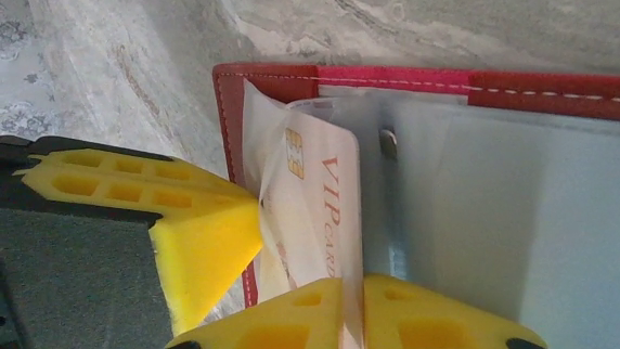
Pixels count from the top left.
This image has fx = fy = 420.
Aiming the end effector at the whitish credit card at (x=325, y=199) requires, in the camera image, a move up.
The whitish credit card at (x=325, y=199) has a depth from the camera of 4 inches.
